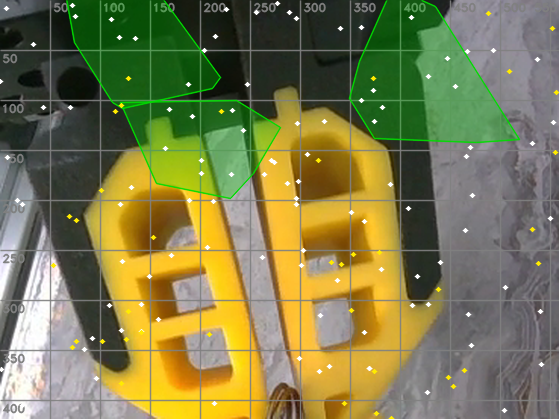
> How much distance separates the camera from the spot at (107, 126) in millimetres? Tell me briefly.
The range from the camera to the spot at (107, 126) is 88 millimeters.
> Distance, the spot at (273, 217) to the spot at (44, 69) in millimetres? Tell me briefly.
The estimated distance from the spot at (44, 69) to the spot at (273, 217) is 43 millimeters.
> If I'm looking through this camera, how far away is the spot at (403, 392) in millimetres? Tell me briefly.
Looking through the camera, the spot at (403, 392) is about 296 millimeters away.
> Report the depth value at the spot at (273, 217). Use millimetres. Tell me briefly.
The camera is separated from the spot at (273, 217) by 91 millimeters.
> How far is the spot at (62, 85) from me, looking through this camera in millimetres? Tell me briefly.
The z-distance from the camera to the spot at (62, 85) is 91 millimeters.
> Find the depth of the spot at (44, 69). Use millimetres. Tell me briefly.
The camera is separated from the spot at (44, 69) by 93 millimeters.
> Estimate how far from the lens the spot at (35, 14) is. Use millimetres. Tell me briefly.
The spot at (35, 14) sits 84 millimeters from the camera.
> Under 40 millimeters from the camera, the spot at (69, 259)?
No.
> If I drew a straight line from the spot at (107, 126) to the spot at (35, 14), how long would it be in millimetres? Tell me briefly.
Straight-line distance, the spot at (107, 126) to the spot at (35, 14): 18 millimeters.
